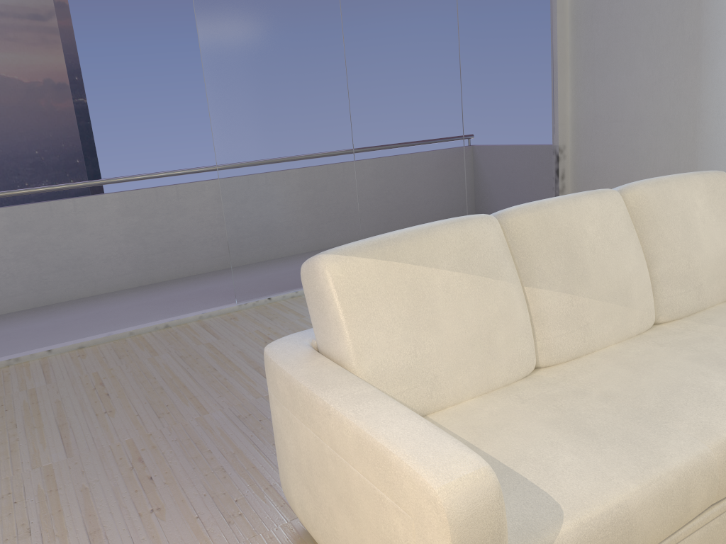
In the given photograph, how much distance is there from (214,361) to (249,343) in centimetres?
28

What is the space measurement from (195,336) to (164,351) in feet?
0.80

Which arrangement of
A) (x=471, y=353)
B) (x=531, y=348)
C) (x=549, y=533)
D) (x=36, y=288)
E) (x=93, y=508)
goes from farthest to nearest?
(x=36, y=288) > (x=93, y=508) > (x=531, y=348) > (x=471, y=353) > (x=549, y=533)

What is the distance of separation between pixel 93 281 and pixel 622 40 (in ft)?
14.5

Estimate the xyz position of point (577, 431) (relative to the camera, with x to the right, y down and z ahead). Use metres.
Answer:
(0.52, 0.39, 1.53)

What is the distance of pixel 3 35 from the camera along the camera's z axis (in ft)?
28.3

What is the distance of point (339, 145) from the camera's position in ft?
14.3

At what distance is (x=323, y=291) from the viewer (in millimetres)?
1640

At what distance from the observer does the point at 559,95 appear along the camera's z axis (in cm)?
531

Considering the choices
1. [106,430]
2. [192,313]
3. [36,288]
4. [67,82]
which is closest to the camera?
[106,430]

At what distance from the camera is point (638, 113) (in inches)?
191

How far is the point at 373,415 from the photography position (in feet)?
4.30

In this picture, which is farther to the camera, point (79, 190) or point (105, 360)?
point (79, 190)

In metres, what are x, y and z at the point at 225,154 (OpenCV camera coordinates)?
(-0.87, -0.74, 3.96)

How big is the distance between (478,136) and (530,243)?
3.21 meters

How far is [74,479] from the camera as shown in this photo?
7.44 feet

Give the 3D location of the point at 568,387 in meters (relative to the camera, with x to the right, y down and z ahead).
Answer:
(0.59, 0.33, 1.79)

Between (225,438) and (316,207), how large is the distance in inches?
86.4

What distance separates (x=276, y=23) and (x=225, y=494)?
3.00 meters

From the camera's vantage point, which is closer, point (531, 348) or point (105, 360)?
point (531, 348)

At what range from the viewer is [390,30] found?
4.42 meters

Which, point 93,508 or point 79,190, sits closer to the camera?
point 93,508

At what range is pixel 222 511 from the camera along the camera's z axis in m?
2.00
